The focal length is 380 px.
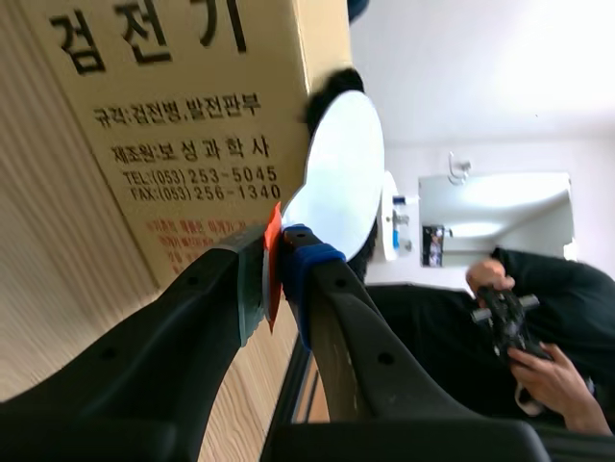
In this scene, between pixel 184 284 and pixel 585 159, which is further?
pixel 585 159

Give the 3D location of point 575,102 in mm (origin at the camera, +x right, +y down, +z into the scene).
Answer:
(1257, -607, 1778)

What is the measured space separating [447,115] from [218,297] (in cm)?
219.1

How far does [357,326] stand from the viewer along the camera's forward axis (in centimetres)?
7.1

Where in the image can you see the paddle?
[341,173]

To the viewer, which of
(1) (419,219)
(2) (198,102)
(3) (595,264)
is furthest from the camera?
(1) (419,219)

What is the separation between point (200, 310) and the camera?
78mm

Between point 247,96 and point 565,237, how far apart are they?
251.6 cm

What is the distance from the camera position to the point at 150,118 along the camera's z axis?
14.7 cm

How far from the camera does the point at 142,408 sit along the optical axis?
61 millimetres

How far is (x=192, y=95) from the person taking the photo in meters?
0.137

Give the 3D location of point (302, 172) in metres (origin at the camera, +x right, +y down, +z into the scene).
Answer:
(-0.004, -0.021, 0.144)

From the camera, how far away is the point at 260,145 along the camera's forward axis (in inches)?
5.58

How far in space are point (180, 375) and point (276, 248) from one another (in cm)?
4.9

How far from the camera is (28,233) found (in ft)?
0.470

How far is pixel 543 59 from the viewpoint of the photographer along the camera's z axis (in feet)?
4.977

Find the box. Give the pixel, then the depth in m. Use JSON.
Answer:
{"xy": [174, 126], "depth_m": 0.147}

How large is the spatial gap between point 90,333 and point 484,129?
7.654 ft

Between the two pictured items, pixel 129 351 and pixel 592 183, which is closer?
pixel 129 351
